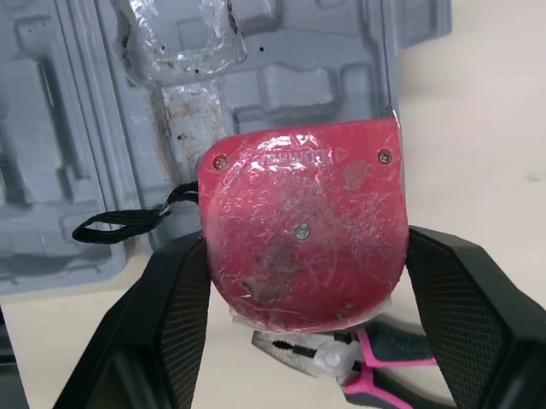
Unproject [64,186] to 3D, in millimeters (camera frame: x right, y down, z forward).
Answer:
(-97, -9, 153)

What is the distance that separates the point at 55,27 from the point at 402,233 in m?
0.161

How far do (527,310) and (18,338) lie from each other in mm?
237

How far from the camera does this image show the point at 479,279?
0.067 meters

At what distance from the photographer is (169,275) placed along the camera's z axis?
0.073m

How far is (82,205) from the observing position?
0.516 ft

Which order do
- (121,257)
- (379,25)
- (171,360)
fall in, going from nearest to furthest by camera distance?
(171,360) → (379,25) → (121,257)

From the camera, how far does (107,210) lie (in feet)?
0.499

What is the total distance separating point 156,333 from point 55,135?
0.417ft

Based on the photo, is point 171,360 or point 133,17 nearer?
point 171,360

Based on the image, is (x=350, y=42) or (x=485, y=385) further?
(x=350, y=42)

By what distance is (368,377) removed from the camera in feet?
0.552

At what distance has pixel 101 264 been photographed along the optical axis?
153 mm

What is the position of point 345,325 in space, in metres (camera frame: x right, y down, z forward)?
(0.020, 0.033, 0.092)

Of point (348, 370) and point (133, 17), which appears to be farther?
point (348, 370)

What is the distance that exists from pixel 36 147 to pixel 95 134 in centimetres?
2.9

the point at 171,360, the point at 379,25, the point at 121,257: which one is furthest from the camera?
the point at 121,257

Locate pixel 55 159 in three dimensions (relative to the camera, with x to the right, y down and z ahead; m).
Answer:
(-0.099, -0.021, 0.149)

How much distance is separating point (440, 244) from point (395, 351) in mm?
105

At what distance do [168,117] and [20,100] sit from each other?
0.206 feet

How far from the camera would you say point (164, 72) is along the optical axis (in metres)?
0.150

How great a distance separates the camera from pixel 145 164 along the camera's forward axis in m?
0.151

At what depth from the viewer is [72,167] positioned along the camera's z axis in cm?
15.1
